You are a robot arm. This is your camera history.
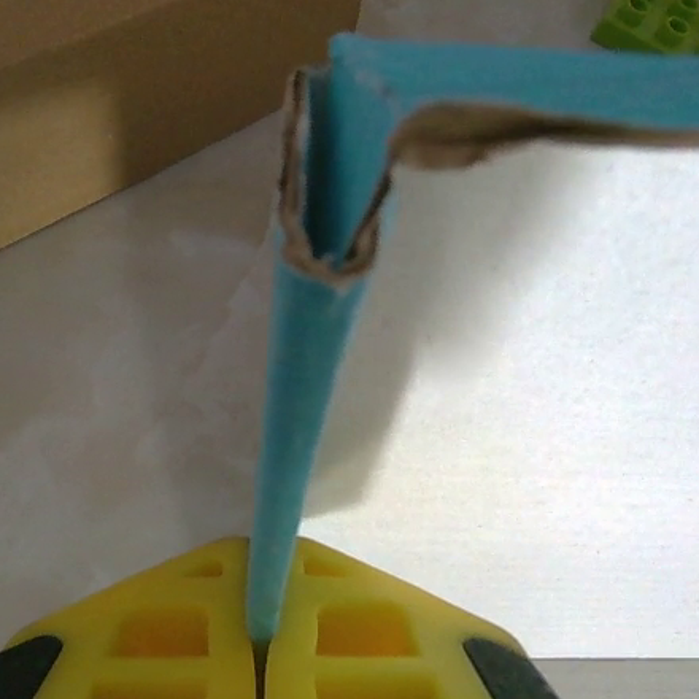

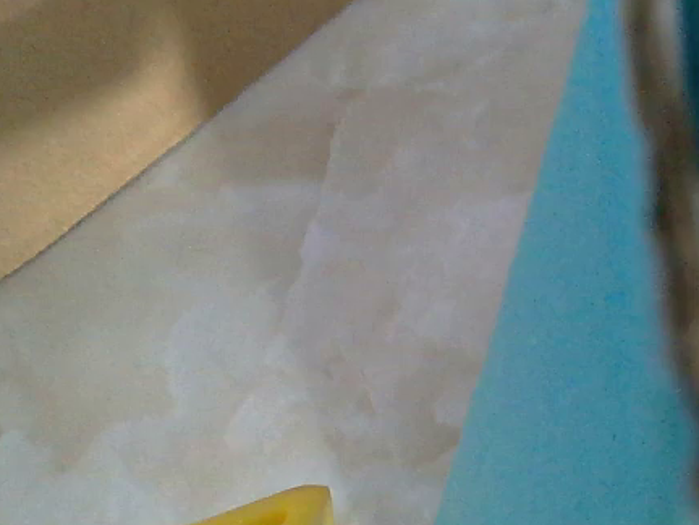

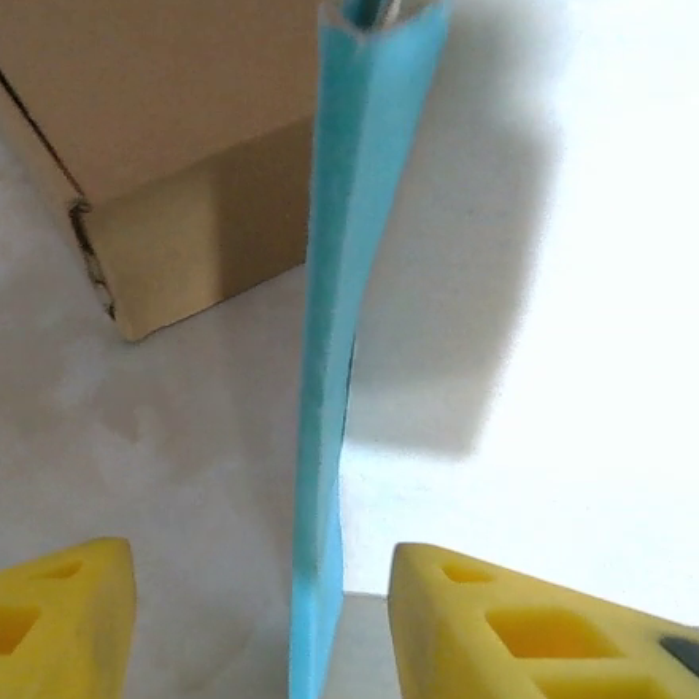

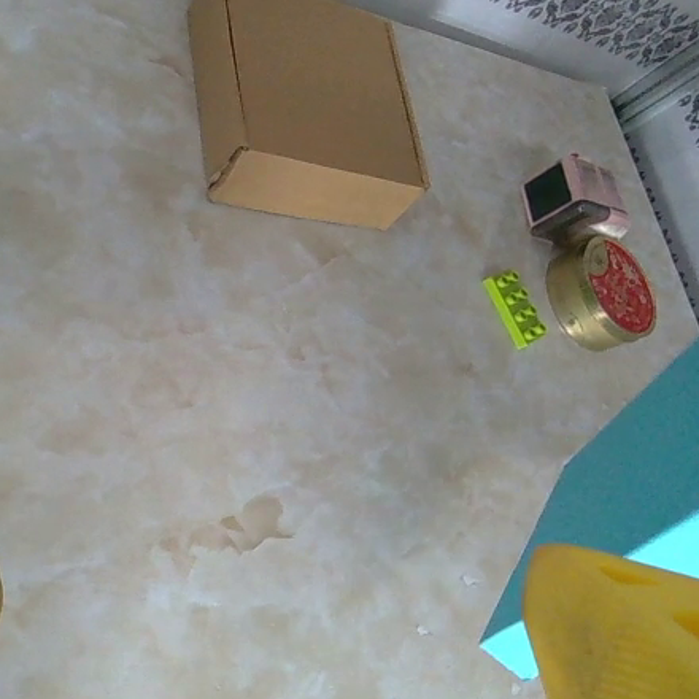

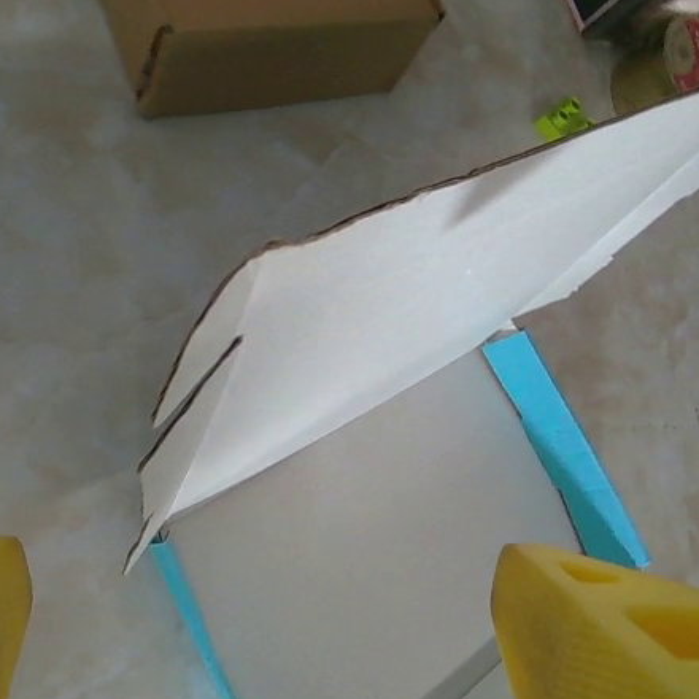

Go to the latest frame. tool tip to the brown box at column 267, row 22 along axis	227 millimetres.
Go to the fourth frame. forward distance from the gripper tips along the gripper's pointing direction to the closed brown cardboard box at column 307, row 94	375 millimetres.
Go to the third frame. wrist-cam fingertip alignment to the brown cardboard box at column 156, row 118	Left by 29 millimetres / up by 53 millimetres.
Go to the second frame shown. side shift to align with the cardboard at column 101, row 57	Left by 69 millimetres.
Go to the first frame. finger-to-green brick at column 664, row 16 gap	258 millimetres.
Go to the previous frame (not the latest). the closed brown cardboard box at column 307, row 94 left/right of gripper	Right.
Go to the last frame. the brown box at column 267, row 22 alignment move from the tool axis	Right by 2 millimetres / up by 79 millimetres.
